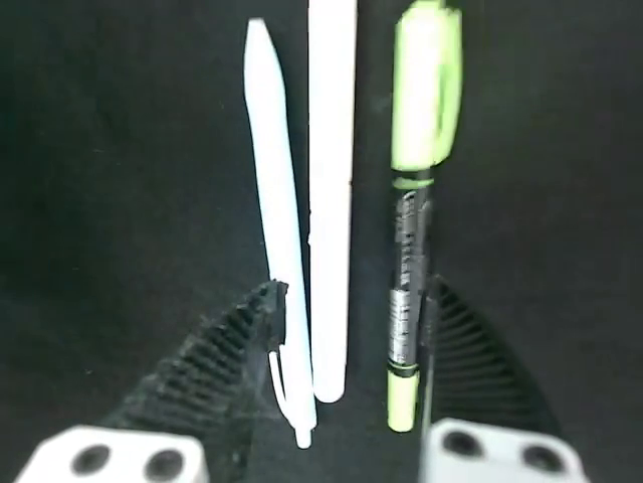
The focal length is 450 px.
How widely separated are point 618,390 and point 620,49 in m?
0.127

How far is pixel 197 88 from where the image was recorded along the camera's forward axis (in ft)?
0.453

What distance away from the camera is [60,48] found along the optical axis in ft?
0.441

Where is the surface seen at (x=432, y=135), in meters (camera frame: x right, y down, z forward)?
(0.029, -0.030, 0.127)

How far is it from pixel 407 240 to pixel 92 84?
10.7 cm

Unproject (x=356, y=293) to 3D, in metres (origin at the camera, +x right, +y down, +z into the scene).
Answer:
(0.009, 0.018, 0.162)

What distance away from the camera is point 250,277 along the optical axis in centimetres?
16.2

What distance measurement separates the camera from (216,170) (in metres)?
0.148

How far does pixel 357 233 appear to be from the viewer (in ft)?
0.503

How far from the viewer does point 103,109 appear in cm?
14.1

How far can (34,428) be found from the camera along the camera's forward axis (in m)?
0.190

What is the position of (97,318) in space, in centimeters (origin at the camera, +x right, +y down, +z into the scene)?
(-8.7, 2.9, 17.0)

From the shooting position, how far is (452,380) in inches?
3.66

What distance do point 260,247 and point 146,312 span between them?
5.2 centimetres

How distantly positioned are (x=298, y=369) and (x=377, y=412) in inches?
1.61

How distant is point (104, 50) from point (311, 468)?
175 millimetres

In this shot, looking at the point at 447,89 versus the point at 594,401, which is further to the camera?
the point at 594,401

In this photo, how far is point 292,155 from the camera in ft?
0.473

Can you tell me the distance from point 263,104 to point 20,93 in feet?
0.256

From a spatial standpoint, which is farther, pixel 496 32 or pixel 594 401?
pixel 594 401
